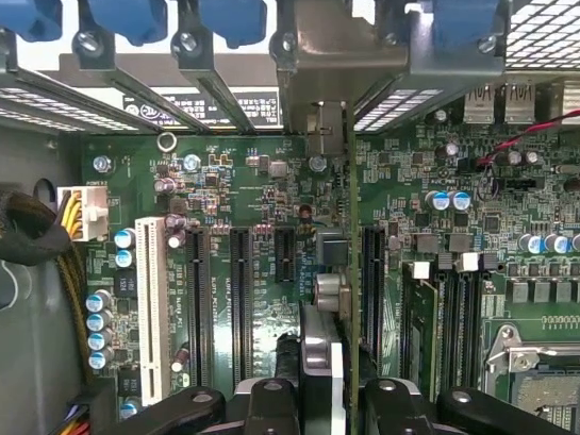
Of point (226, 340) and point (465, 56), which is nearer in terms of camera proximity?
point (465, 56)

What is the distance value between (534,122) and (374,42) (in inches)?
5.19

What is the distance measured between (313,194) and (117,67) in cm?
11.8

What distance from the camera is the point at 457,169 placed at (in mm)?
194

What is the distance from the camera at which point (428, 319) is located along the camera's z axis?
0.560 ft

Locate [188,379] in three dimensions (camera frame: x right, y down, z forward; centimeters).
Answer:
(-4.9, 7.8, 20.2)

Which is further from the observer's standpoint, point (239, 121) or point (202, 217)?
point (202, 217)

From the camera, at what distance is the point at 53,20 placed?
7.9cm

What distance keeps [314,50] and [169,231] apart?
0.131 metres

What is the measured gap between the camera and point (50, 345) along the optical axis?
0.181 m

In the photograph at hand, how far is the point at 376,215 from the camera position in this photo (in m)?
0.197

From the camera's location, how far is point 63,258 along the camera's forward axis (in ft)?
0.607

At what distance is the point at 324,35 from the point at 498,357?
18.3 cm

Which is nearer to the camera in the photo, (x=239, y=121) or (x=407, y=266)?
(x=239, y=121)

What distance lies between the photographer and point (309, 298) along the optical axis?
0.655ft

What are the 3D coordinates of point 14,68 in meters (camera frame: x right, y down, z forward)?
(-0.058, -0.031, 0.088)

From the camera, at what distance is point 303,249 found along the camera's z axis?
19.8cm

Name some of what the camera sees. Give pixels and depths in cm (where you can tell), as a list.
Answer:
- gpu [352,313]
- motherboard [468,173]: 19.3 cm
